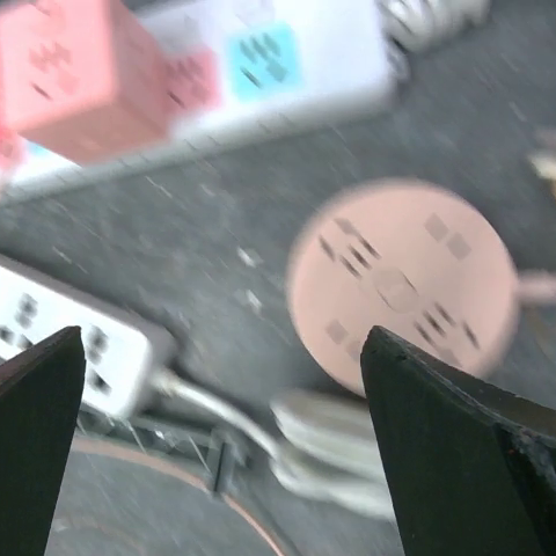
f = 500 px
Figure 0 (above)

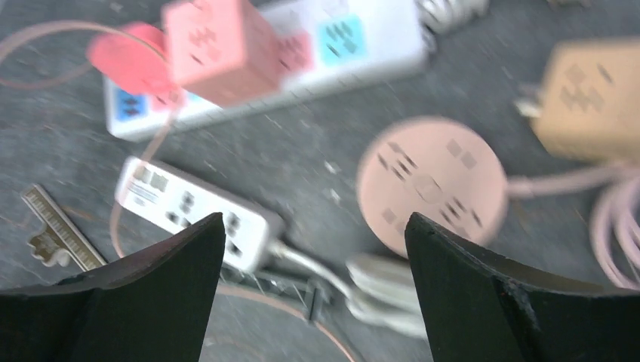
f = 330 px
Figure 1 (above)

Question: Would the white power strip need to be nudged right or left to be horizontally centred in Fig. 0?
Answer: right

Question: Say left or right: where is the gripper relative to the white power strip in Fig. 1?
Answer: right

